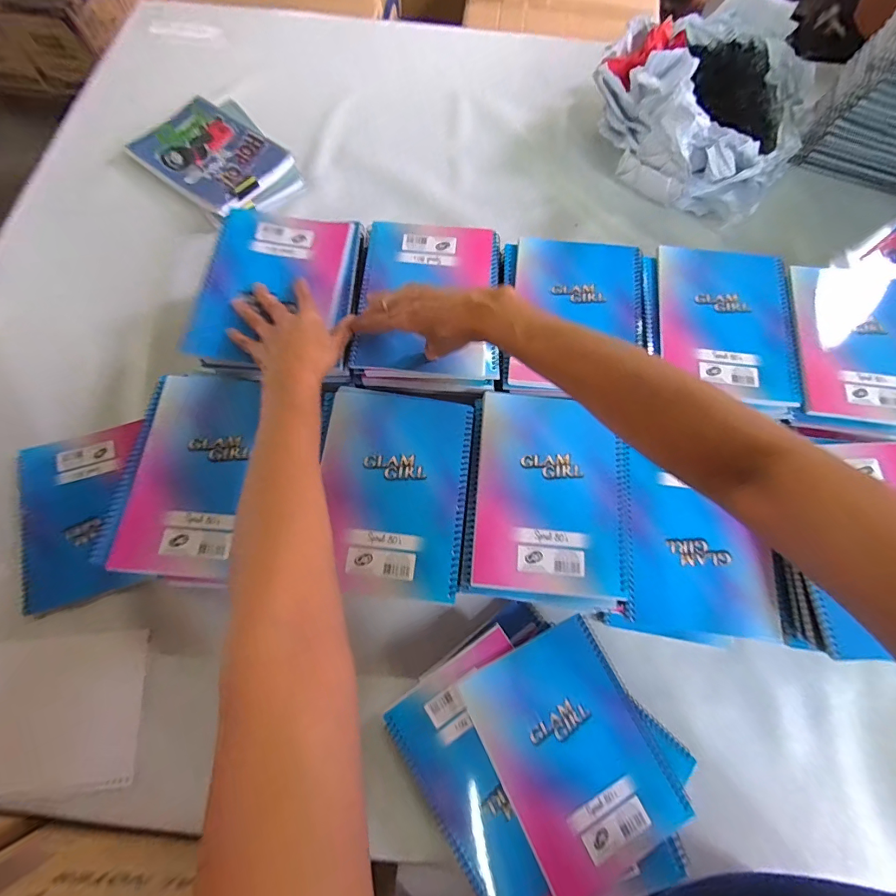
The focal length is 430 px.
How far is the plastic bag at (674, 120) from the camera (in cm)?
67.1
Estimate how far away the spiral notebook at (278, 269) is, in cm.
48.6
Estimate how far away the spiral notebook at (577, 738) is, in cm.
41.2
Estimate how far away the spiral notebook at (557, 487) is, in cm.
43.1
